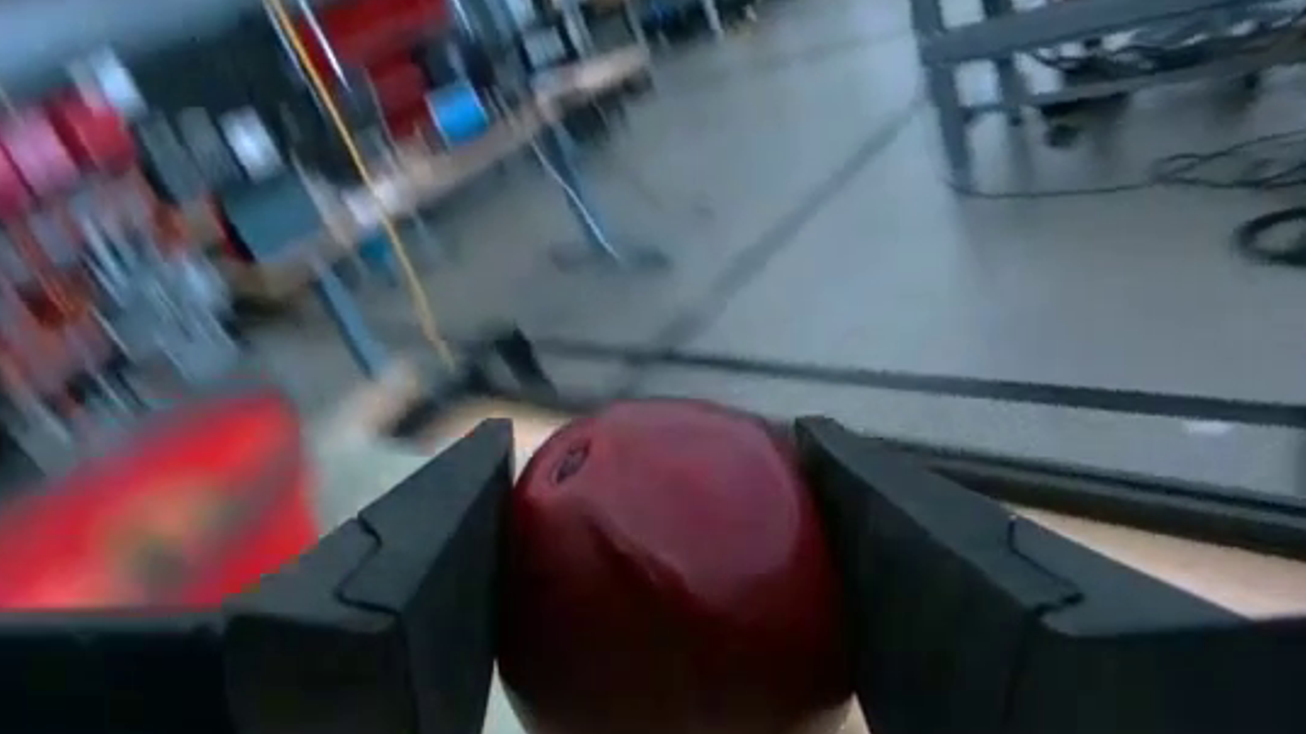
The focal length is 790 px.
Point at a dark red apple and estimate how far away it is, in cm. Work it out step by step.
Location: (670, 543)
Endpoints: (504, 573), (837, 573)
Apparent size = 837 - 504 = 333 px
Actual size: about 3.7 cm
Depth = focal length * actual size / apparent size = 790 * 3.7 / 333 = 8.8 cm
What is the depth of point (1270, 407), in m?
1.499
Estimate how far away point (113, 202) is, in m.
1.974
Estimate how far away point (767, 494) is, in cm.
8.7
